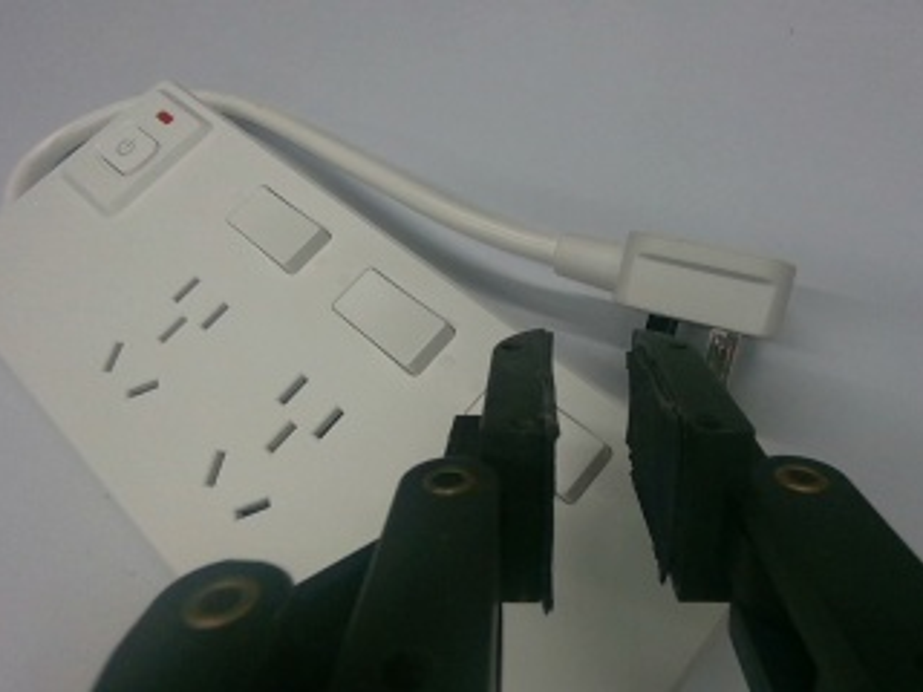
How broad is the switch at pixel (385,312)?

The switch at pixel (385,312): about 1.3 cm.

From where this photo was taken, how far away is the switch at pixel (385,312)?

It's 14.4 cm away.

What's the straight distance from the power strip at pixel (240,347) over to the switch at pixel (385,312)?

3.6 cm or so.

